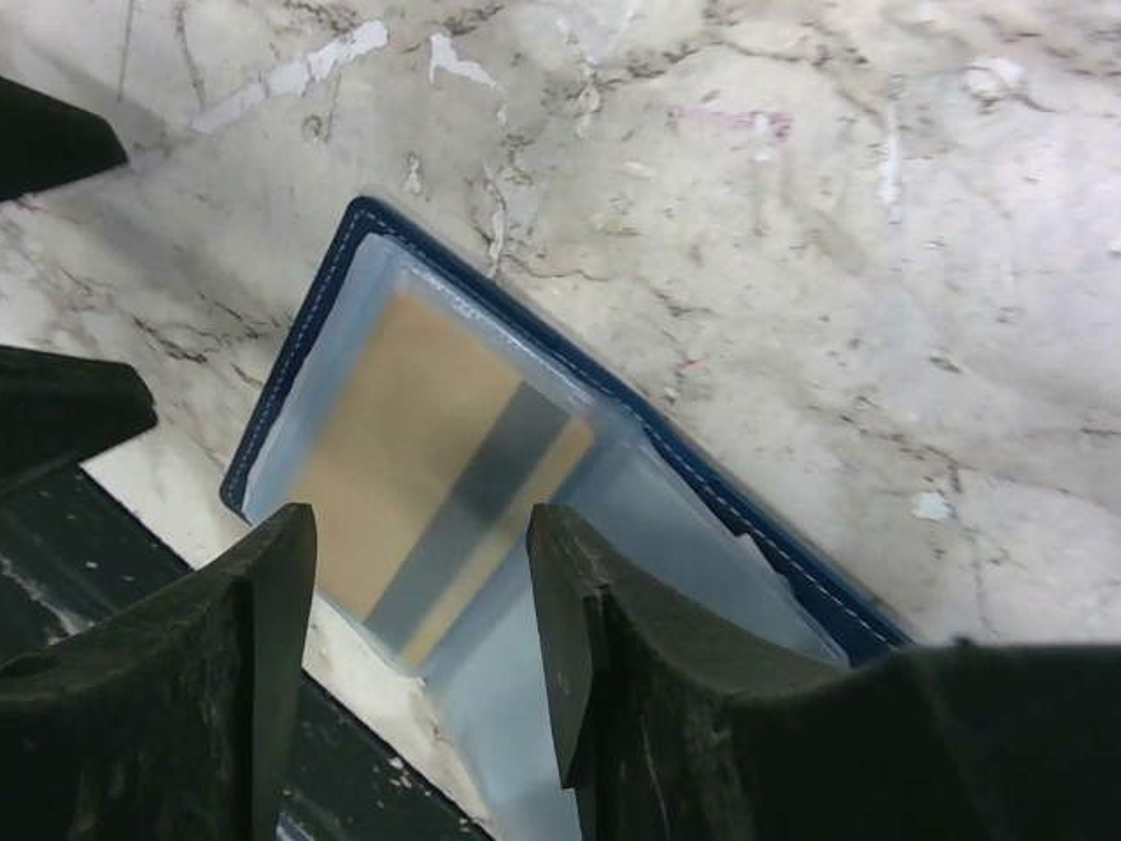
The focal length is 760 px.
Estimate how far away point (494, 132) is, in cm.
16.1
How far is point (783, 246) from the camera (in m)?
0.141
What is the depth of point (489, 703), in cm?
19.7
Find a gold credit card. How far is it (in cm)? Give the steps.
Pixel: (445, 447)
Edge pixels: (330, 414), (509, 551)
Size in the image = sqrt((509 - 330)^2 + (551 - 414)^2) = 225 px
Physical size ≈ 5.5 cm
Depth = focal length * physical size / size in the image = 760 * 5.5 / 225 = 18.6 cm
